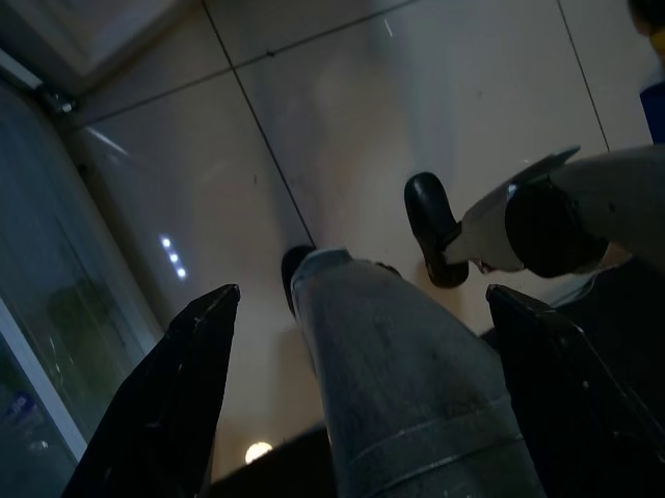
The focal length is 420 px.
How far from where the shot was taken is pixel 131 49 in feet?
1.727

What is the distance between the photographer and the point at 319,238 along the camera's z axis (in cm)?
64.1

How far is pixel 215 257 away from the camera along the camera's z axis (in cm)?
60.8

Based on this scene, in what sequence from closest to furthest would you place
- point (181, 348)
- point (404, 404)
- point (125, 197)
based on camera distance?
point (181, 348)
point (404, 404)
point (125, 197)

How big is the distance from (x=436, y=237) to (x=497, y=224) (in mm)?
254

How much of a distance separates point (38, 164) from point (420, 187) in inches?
20.21

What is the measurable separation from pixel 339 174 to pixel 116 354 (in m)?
0.388

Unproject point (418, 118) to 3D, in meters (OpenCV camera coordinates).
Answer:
(0.136, -0.212, 0.662)

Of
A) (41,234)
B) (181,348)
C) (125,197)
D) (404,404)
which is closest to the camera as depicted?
(181,348)

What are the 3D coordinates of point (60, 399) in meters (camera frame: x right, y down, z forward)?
(-0.206, 0.113, 0.310)

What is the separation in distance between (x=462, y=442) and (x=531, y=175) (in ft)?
0.944

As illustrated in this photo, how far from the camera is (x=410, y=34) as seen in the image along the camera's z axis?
651 millimetres

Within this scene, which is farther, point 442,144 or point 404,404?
point 442,144

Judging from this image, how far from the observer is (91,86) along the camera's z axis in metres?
0.554

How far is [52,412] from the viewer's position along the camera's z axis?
309 mm

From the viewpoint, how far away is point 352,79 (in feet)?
2.088

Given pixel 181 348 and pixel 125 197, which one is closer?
pixel 181 348

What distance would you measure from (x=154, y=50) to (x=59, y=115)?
154mm

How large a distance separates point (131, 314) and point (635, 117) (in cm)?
90.8

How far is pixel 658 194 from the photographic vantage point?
23.0 cm

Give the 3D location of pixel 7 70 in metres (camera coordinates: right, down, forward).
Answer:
(-0.362, -0.202, 0.455)

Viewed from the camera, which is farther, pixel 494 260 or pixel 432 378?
pixel 494 260

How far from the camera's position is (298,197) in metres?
0.631
